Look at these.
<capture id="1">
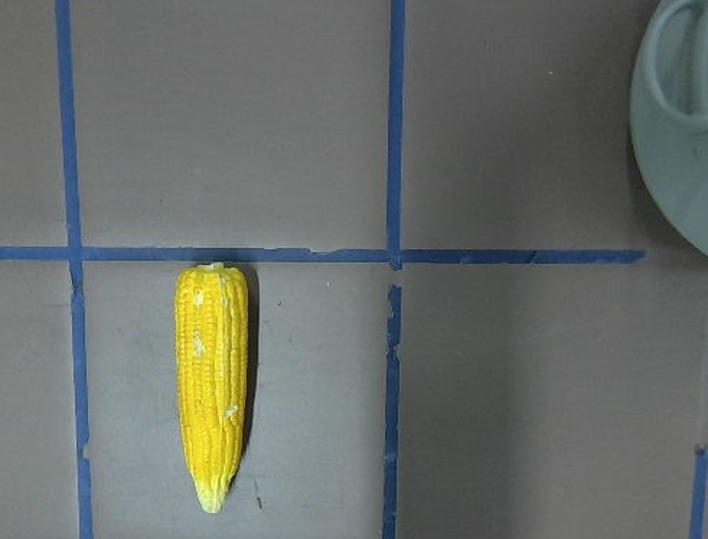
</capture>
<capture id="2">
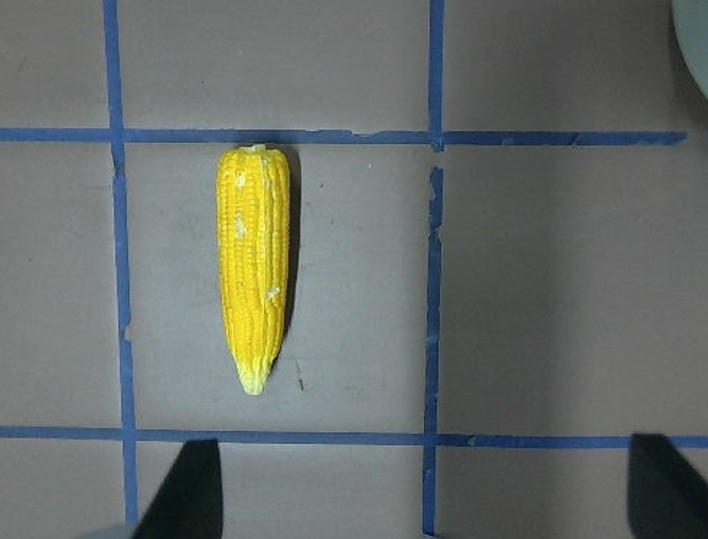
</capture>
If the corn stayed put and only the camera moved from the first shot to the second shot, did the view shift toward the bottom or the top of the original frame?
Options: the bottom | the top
the bottom
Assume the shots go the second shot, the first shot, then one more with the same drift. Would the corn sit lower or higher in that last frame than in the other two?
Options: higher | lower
lower
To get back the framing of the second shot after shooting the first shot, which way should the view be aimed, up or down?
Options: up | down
down
